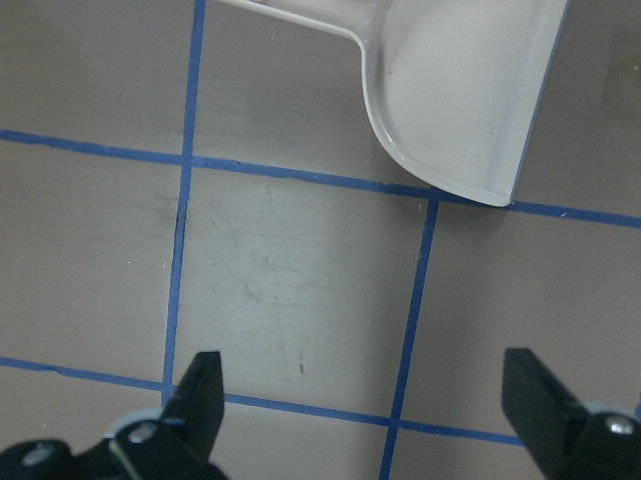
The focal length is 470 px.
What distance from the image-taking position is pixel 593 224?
436mm

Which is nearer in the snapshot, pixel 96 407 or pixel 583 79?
pixel 583 79

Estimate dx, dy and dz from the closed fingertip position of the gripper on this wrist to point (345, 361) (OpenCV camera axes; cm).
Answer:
(0.5, 8.5, 31.3)

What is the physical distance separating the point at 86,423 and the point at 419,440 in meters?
0.353

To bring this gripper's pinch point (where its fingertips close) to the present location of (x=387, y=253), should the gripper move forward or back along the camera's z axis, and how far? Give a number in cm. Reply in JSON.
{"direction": "forward", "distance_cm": 29.2}

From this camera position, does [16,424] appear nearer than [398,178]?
No

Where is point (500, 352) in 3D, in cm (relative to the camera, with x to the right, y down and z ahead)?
(16.9, 11.2, 46.1)

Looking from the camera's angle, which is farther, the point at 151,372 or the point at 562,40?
the point at 151,372

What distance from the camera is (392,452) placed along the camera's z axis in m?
0.485

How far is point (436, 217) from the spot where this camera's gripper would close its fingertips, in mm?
304

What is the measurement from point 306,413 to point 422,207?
241mm

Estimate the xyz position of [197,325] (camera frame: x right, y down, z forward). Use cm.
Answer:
(-13.2, 8.8, 47.4)

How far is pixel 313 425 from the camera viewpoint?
19.09 inches

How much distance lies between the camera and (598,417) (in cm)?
10.0

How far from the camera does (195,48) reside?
43.1 cm

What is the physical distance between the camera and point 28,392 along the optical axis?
0.498 m

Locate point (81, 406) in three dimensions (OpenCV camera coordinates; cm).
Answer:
(-26.3, 17.9, 49.7)

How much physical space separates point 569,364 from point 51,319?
52.5 centimetres

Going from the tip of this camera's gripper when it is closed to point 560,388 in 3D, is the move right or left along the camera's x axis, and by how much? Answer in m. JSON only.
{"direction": "right", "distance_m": 0.045}

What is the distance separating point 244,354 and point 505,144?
32.4 centimetres

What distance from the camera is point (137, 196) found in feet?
1.497

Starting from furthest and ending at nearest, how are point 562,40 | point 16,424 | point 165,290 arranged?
1. point 16,424
2. point 165,290
3. point 562,40

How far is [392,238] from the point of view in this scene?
0.449 metres

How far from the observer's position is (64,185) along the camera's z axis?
0.459 m

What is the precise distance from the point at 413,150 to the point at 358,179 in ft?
0.187

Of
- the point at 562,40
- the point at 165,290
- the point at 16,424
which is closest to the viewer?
the point at 562,40

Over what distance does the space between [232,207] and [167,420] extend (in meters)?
0.359
